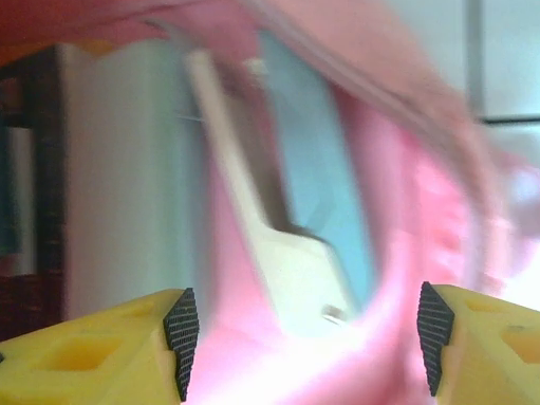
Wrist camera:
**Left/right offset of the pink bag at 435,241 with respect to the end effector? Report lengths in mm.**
64 mm right, more or less.

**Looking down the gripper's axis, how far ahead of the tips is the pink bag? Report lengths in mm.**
93 mm more.

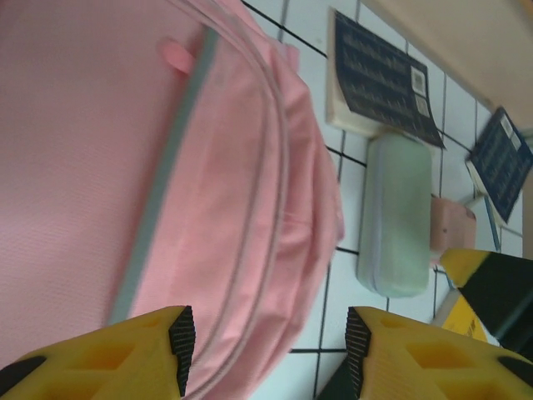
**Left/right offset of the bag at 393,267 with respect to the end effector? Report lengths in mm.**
126 mm right, more or less.

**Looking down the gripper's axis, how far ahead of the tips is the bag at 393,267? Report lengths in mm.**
198 mm more.

